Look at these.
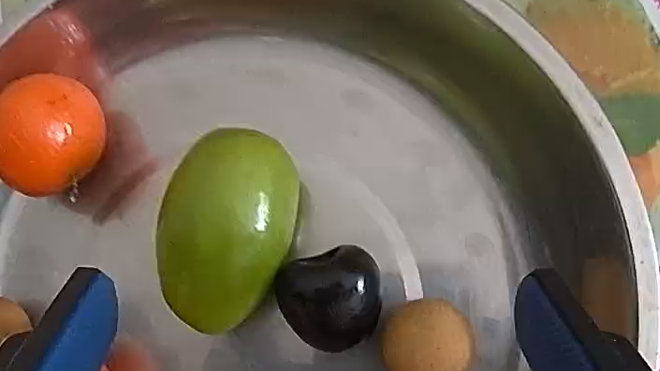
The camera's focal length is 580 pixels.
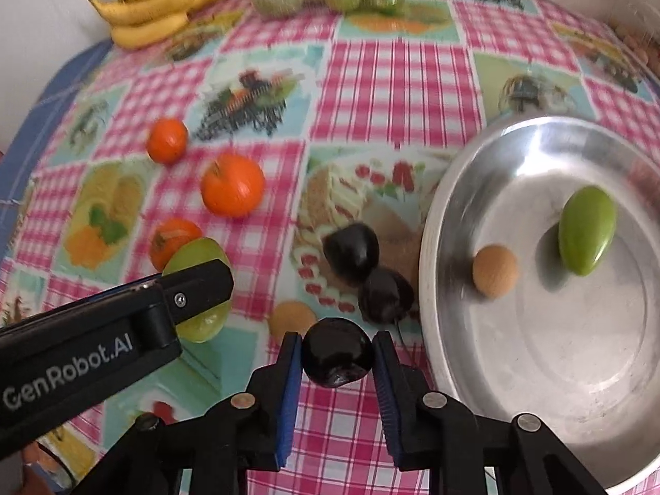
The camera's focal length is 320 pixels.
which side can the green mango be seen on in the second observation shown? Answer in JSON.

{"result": "right"}

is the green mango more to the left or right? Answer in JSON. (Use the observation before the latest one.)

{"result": "left"}

